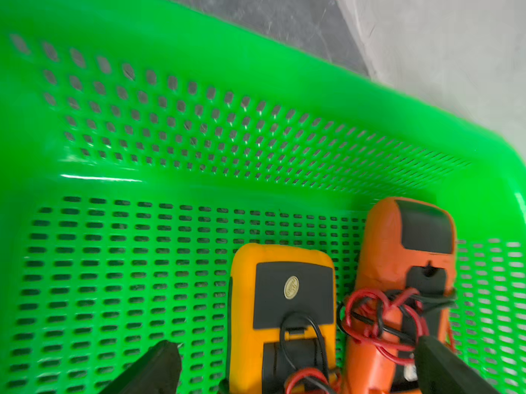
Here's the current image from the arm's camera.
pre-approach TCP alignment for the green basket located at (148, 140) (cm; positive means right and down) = [-8, -6]
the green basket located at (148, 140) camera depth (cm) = 13
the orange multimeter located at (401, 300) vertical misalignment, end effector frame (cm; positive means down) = 3
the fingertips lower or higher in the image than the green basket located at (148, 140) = lower
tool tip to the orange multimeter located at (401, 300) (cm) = 9
